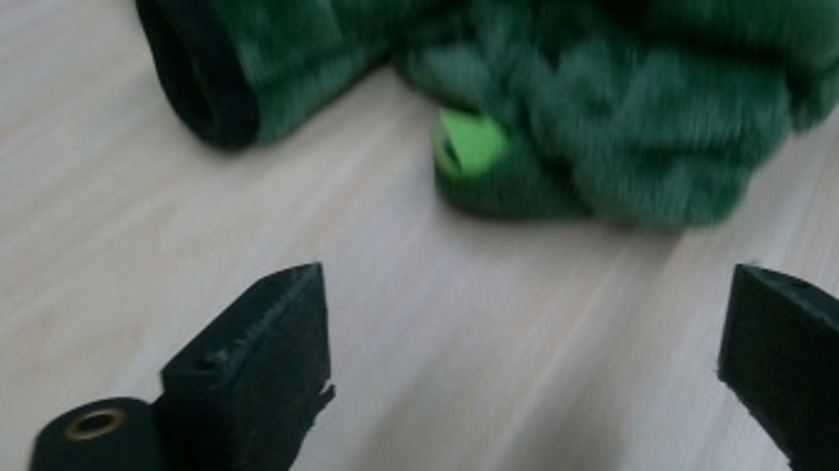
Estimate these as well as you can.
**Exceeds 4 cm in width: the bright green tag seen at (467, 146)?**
no

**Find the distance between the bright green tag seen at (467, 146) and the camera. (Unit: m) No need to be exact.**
It's roughly 0.14 m from the lens.

